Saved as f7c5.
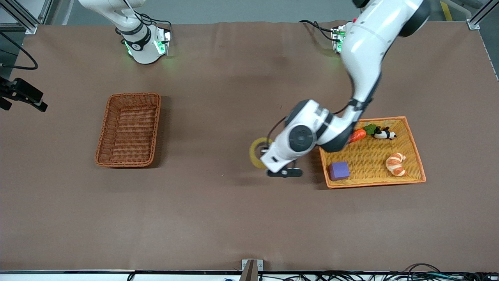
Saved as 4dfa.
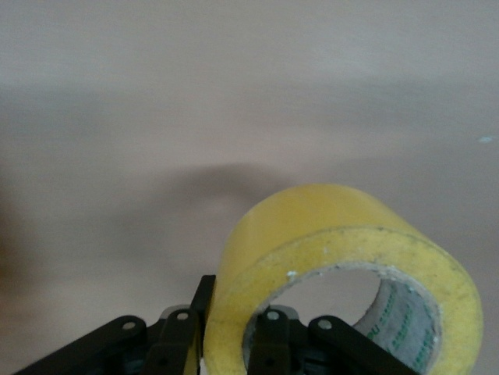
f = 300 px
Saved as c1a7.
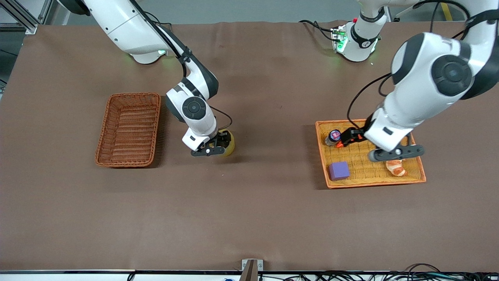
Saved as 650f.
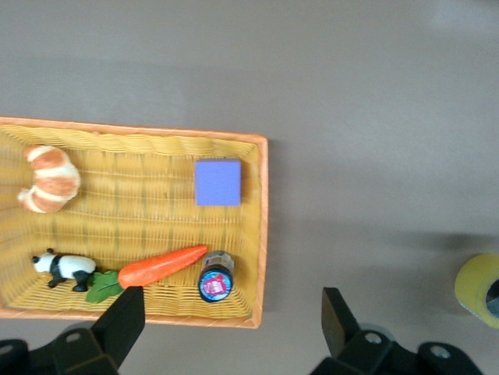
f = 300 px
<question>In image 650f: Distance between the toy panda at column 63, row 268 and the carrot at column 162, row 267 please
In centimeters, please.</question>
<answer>The distance is about 14.9cm.</answer>
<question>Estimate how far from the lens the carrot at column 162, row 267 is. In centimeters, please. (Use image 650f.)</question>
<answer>Depth: 46.6cm.</answer>
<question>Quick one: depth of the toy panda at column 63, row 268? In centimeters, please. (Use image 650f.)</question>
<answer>Roughly 45.5cm.</answer>
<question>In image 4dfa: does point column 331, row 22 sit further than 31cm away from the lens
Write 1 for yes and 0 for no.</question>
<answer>0</answer>
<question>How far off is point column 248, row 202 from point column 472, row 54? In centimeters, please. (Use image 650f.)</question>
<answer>Just about 41.5cm.</answer>
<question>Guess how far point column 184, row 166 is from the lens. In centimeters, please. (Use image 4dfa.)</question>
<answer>Estimated at 21.9cm.</answer>
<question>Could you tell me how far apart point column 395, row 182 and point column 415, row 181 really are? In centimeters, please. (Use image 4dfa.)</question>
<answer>Straight line: 1.8cm.</answer>
